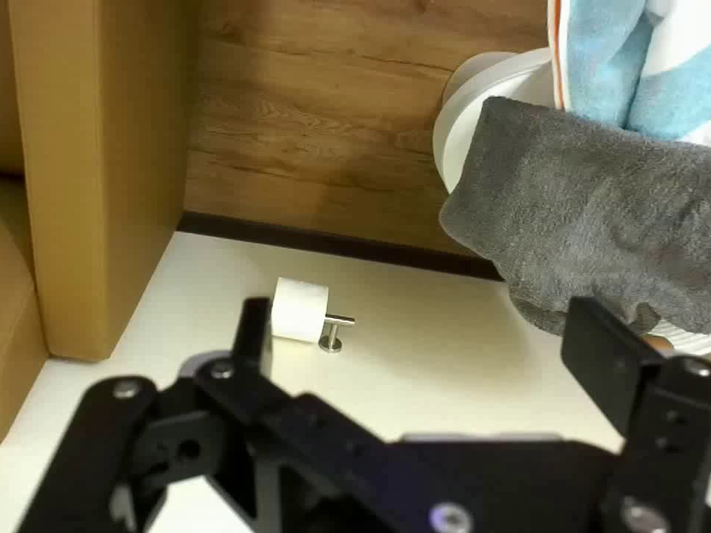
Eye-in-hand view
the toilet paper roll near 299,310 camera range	1.040 m.
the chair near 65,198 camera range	0.717 m.
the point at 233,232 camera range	1.484 m.
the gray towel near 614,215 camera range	0.693 m.
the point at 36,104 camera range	0.654 m.
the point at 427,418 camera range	1.045 m.
